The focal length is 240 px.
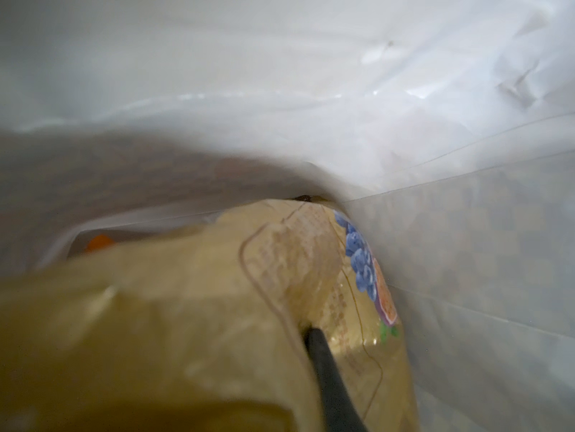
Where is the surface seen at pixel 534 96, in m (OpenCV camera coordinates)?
(0.077, -0.035, 0.072)

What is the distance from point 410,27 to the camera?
5.9 cm

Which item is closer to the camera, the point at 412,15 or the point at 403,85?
the point at 412,15

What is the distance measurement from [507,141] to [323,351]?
9.8 centimetres

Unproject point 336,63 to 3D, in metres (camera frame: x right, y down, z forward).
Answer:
(0.014, -0.040, 0.066)

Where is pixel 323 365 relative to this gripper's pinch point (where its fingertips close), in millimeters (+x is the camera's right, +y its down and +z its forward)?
(8, -6, -24)

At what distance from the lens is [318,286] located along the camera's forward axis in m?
0.102

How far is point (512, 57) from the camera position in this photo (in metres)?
0.066

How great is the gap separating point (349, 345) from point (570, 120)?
10.6 cm

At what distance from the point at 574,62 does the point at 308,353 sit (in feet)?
0.351

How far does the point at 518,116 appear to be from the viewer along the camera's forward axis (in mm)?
79

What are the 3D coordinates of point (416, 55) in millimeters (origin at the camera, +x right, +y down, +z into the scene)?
(37, -44, 68)

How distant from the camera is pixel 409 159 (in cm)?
12.2

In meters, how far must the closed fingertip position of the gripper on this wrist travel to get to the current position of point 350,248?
0.047

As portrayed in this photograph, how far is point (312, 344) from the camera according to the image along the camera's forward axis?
80 mm

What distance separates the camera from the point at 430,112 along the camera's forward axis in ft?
0.301

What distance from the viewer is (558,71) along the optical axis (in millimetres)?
64

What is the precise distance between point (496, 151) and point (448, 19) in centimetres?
6.0

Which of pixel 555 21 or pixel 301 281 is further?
pixel 301 281

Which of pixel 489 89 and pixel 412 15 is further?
pixel 489 89

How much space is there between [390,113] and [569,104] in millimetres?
51

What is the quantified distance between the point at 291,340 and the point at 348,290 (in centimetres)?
4.5

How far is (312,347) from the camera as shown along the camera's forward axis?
0.078 m
